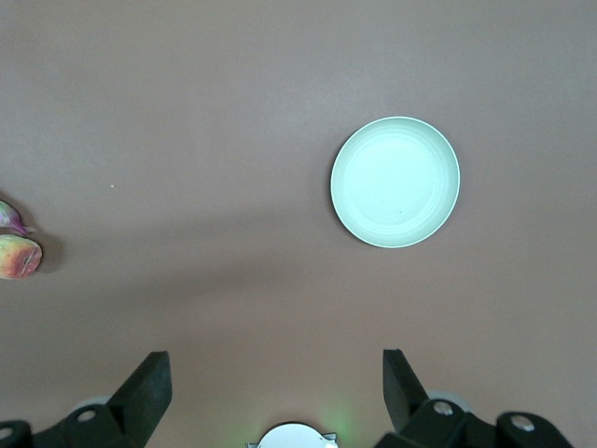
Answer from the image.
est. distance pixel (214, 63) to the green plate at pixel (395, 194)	37.7 cm
